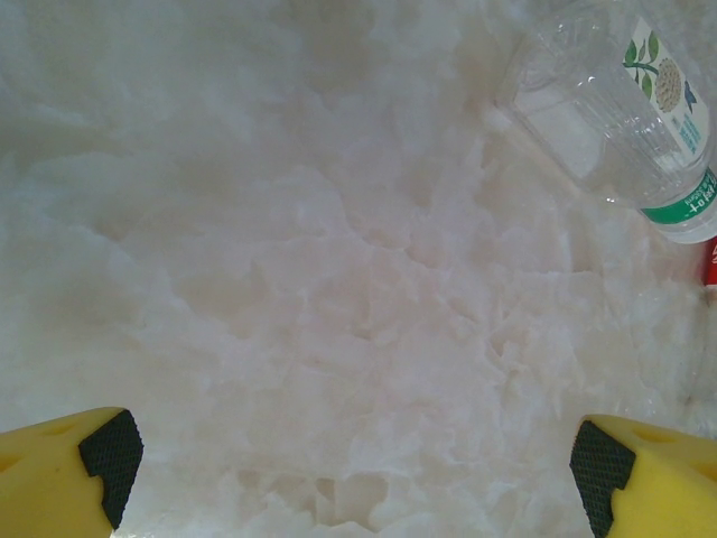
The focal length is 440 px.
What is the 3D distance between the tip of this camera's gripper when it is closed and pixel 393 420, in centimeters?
12.3

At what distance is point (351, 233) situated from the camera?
0.193 m

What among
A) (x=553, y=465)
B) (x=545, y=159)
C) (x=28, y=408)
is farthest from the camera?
(x=553, y=465)

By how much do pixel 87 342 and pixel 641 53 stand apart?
248 millimetres

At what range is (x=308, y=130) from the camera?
181 millimetres

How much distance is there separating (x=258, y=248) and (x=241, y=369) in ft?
0.158

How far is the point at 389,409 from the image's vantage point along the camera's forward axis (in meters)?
0.208

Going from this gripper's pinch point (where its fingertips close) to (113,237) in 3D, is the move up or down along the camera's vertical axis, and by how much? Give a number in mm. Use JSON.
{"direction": "up", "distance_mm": 46}

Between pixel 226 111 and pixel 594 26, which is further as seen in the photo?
pixel 594 26

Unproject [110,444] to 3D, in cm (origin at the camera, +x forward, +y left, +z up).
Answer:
(8.3, 4.6, -3.3)

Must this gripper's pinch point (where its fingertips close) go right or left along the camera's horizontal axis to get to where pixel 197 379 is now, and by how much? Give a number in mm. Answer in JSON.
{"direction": "left", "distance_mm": 59}

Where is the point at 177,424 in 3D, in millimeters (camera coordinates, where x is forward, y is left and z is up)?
(163, 65, -56)

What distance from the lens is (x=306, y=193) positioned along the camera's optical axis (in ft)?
0.598

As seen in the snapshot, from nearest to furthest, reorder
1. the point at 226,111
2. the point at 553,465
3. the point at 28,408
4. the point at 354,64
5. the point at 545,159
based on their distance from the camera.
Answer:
1. the point at 28,408
2. the point at 226,111
3. the point at 354,64
4. the point at 545,159
5. the point at 553,465

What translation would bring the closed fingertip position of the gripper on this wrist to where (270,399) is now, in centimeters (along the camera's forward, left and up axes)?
(8.6, 3.4, -1.8)

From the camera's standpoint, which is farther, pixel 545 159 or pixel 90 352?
pixel 545 159

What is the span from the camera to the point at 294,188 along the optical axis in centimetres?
18.0

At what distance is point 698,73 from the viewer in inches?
12.65

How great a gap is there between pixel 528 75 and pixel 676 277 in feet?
0.671

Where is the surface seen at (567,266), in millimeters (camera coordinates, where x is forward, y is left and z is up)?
(264, -130, 4)

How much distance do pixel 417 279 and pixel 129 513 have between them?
15.0 cm

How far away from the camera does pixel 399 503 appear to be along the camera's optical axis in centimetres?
21.4

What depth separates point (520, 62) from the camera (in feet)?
0.772

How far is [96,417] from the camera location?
84 mm

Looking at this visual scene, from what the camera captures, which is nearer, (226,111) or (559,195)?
(226,111)

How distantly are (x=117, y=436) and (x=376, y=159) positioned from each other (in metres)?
0.150
